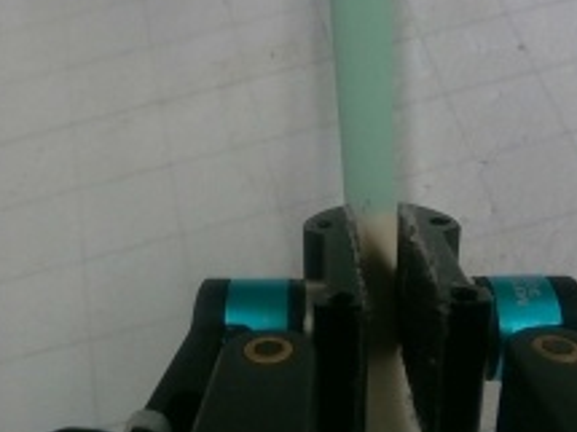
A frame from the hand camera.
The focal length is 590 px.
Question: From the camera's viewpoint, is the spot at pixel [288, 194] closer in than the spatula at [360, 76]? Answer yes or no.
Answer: no

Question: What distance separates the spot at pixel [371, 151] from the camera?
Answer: 11 cm

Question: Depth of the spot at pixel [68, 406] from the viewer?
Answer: 12 cm

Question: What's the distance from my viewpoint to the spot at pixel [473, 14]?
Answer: 15 cm

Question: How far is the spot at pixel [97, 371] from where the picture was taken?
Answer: 13 cm

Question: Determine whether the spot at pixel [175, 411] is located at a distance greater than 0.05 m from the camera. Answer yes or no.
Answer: yes

